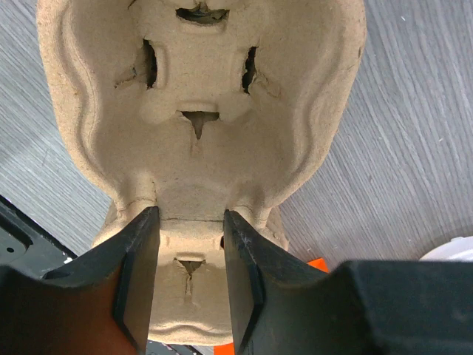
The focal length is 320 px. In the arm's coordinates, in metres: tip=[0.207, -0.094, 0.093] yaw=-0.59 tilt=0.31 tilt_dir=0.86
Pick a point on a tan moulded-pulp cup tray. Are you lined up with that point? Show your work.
Tan moulded-pulp cup tray: at (199, 96)
Where the gripper would land: (189, 217)
Gap right in the image ~ 0.007 m
Gap up in the image ~ 0.045 m
Image right, in the arm's axes = (cos(yaw), sin(yaw)) = (cos(-0.59), sin(-0.59)) = (0.831, -0.556)
Image up, in the arm's axes = (-sin(yaw), cos(yaw)) = (0.556, 0.831)
Move = gap right * image right + gap up * image up = 0.007 * (0.831, -0.556) + 0.045 * (0.556, 0.831) = (0.031, 0.034) m
Target = tip + move = (0.207, -0.094) + (0.031, 0.034) = (0.238, -0.060) m
Length of the move = sqrt(0.031**2 + 0.034**2) = 0.046 m
Lined up (within 0.02 m)? 0.046 >= 0.02, so no
